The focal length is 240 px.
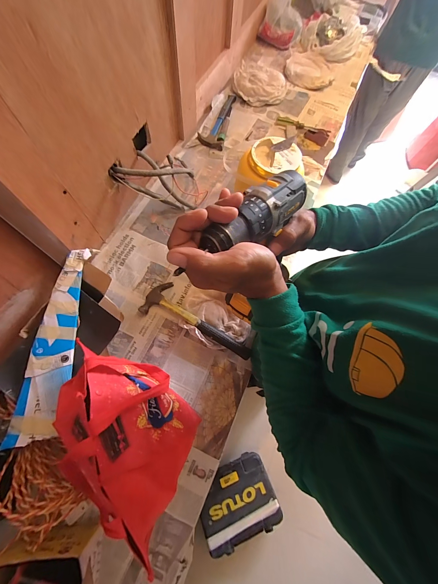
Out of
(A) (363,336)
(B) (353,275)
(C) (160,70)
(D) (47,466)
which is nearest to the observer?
(A) (363,336)

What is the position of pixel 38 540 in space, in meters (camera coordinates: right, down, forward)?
(-0.288, 0.396, 0.379)

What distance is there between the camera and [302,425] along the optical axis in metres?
0.267

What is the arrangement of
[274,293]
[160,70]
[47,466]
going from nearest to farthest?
1. [274,293]
2. [47,466]
3. [160,70]

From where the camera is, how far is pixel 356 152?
1.465m

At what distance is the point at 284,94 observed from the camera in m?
0.891

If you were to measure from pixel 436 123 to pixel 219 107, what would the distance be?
1.433 m

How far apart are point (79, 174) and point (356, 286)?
1.874 feet

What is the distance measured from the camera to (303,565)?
1582mm

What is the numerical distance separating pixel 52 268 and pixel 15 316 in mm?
125

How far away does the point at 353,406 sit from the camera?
20.5cm

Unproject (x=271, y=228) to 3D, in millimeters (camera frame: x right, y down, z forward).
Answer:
(63, -76, 283)

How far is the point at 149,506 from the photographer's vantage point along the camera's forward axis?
35.6cm

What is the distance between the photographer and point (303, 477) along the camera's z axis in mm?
261

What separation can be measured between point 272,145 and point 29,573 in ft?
3.091

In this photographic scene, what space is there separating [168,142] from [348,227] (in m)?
0.686

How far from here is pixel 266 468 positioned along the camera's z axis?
41.66 inches

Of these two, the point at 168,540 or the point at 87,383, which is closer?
the point at 87,383

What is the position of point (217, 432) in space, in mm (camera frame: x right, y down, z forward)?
(-4, 307, 517)

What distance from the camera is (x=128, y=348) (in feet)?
1.892

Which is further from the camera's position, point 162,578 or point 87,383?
point 162,578

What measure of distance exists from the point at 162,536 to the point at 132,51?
0.985m

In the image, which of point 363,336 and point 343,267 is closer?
point 363,336
